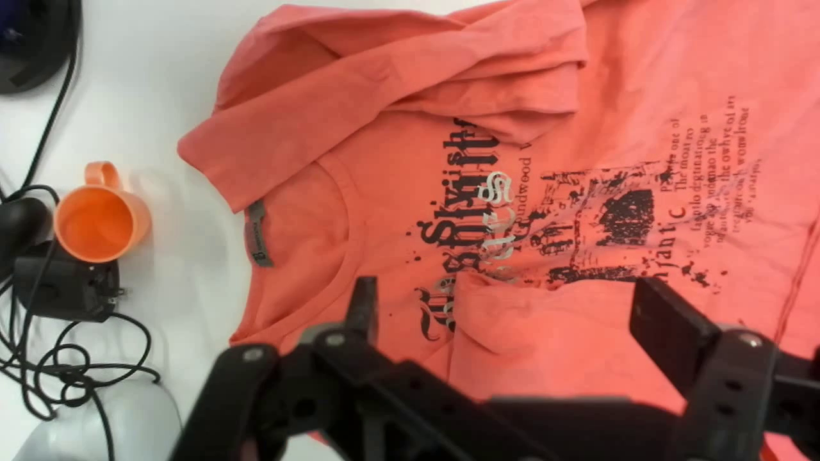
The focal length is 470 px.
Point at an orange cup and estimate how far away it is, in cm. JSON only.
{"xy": [100, 220], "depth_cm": 39.0}
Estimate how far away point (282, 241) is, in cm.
37.8
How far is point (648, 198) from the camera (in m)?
0.340
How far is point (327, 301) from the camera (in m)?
0.392
